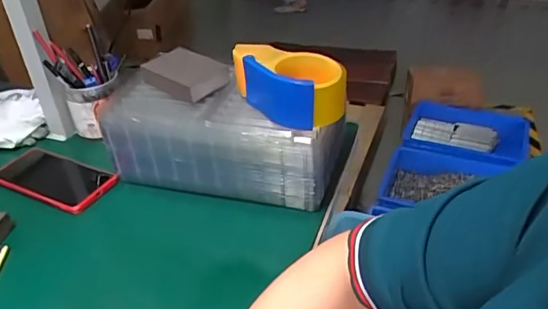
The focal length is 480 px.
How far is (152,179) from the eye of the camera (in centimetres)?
60.0

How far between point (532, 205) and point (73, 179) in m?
0.659

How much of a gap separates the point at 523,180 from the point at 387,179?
4.244ft

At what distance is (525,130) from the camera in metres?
1.585

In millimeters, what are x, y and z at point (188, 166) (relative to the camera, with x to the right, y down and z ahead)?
(-102, 14, 571)

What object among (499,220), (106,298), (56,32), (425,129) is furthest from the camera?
(56,32)

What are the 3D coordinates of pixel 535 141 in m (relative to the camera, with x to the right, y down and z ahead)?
(0.994, -0.048, 1.824)

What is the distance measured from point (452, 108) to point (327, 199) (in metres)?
1.363

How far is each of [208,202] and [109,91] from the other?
23.4 cm

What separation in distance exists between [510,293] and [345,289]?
5.60 inches

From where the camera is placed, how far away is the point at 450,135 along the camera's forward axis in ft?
5.599

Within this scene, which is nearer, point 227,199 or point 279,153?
point 279,153

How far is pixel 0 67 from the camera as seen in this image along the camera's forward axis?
5.828 ft

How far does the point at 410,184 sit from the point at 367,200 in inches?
9.61

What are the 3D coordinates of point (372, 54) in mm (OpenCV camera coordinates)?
(481, -489, 2334)

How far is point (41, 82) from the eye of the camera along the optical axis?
668mm

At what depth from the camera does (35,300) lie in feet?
1.602

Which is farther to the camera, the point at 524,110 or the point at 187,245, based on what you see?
the point at 524,110

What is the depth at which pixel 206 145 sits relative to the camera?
542mm

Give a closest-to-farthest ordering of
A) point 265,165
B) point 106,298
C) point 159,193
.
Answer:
point 106,298 < point 265,165 < point 159,193

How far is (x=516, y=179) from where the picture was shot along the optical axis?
0.870 feet

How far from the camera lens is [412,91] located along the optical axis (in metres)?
1.740

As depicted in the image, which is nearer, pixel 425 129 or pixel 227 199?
pixel 227 199
